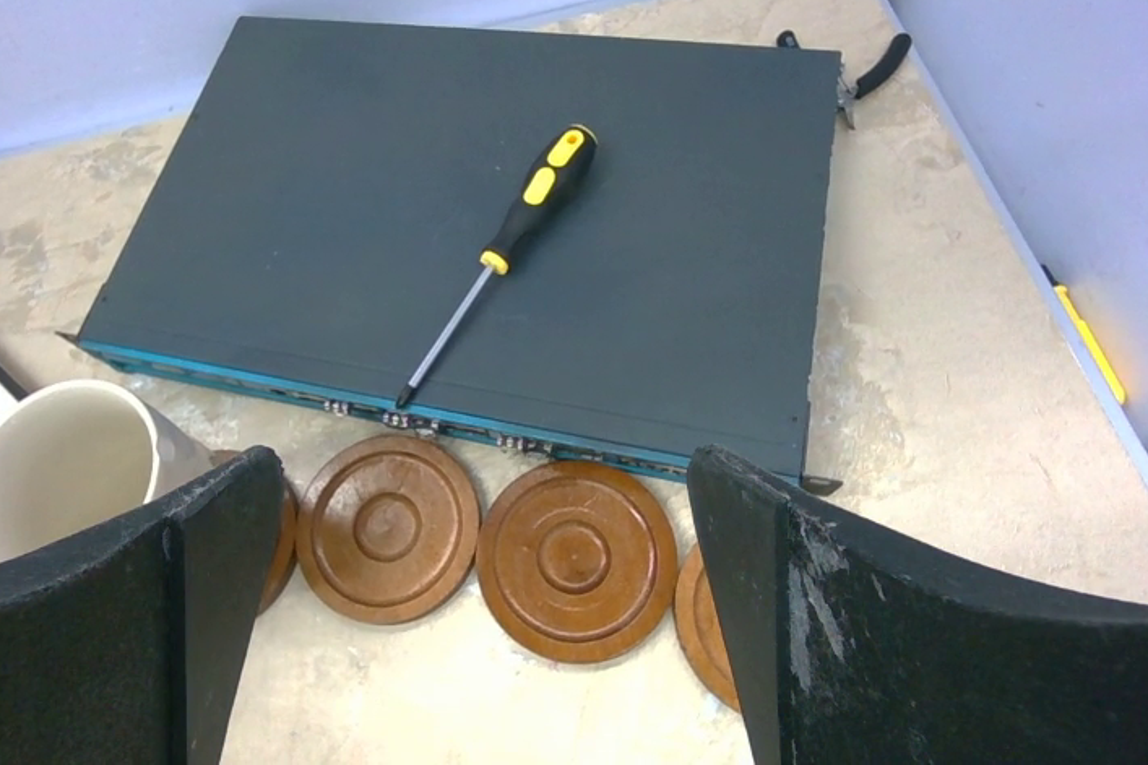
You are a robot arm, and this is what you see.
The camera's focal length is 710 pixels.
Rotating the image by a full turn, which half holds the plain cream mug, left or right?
Left.
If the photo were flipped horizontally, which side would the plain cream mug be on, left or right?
Right.
